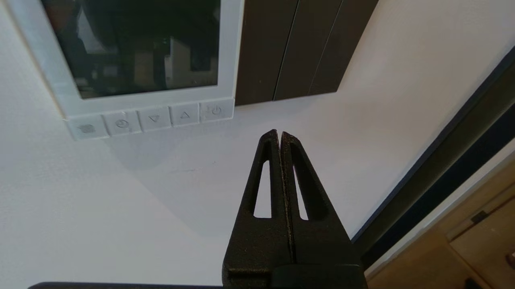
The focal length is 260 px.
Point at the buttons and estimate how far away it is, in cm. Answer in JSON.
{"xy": [152, 119], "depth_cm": 13.9}
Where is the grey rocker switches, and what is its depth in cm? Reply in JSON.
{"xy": [297, 47], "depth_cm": 15.0}
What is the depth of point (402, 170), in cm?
40.1
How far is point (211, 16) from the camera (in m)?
0.115
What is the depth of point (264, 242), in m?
0.076
